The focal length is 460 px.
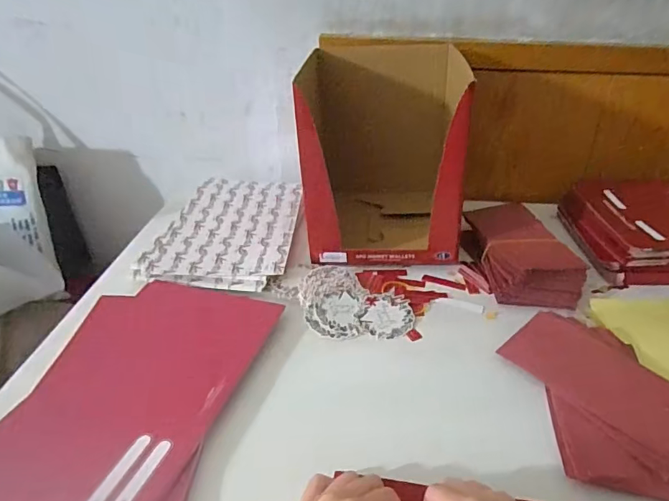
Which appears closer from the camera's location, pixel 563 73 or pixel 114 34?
pixel 563 73

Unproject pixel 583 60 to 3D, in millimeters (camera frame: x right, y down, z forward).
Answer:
(395, -301, 693)

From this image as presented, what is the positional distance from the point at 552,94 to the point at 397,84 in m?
0.256

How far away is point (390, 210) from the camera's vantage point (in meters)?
0.762

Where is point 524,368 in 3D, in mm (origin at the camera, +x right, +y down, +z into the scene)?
(195, 122, 454)

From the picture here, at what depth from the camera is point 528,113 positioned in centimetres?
73.1

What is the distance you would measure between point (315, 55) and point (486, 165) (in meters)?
0.338

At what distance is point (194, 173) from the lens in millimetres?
838

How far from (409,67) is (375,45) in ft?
0.200

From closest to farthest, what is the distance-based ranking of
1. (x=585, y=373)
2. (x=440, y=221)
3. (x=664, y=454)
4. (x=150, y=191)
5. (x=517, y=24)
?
(x=664, y=454)
(x=585, y=373)
(x=440, y=221)
(x=517, y=24)
(x=150, y=191)

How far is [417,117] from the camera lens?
0.718 meters

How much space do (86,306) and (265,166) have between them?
390 millimetres

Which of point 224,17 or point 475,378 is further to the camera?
point 224,17

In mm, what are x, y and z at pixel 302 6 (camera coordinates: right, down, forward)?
(-47, -370, 703)

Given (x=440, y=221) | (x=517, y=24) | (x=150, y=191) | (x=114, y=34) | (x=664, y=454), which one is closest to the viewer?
(x=664, y=454)

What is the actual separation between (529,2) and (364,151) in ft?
1.081

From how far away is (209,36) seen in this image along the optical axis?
2.426 feet

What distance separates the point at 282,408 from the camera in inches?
17.38

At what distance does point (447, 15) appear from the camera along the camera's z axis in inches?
27.01

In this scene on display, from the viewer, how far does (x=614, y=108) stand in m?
0.722

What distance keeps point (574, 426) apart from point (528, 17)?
0.582 m

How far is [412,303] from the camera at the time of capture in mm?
565
